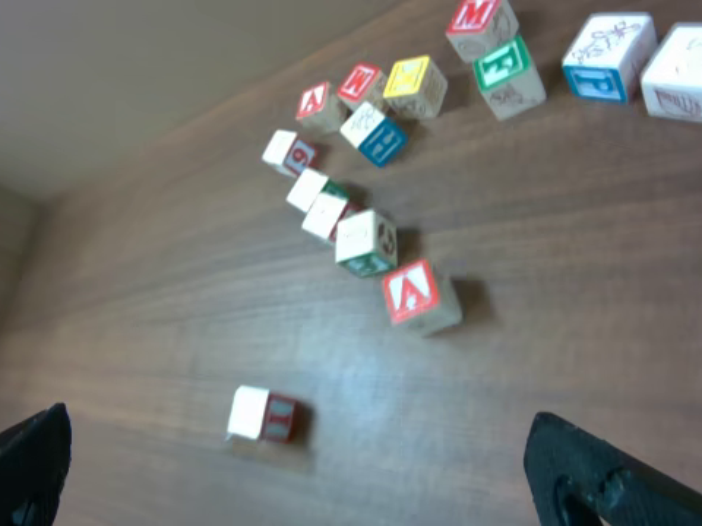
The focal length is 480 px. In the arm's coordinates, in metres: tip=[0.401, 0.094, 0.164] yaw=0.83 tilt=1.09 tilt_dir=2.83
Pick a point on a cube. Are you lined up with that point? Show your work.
Cube: pixel (701, 73)
Going straight down, the gripper lands at: (539, 486)
Error right in the picture ~ 0.111 m
Error up in the picture ~ 0.156 m
Picture right, in the arm's axes = (cos(yaw), sin(yaw)) = (cos(0.83), sin(0.83)) = (0.675, 0.738)
Picture up, in the arm's axes = (-sin(yaw), cos(yaw)) = (-0.738, 0.675)
Move = error right * picture right + error up * picture up = 0.111 * (0.675, 0.738) + 0.156 * (-0.738, 0.675) = (-0.040, 0.187) m
Target = tip + move = (0.401, 0.094) + (-0.040, 0.187) = (0.361, 0.281) m
Distance to move = sqrt((-0.040)**2 + 0.187**2) = 0.191 m
Lined up (within 0.02 m)? 0.191 >= 0.02, so no
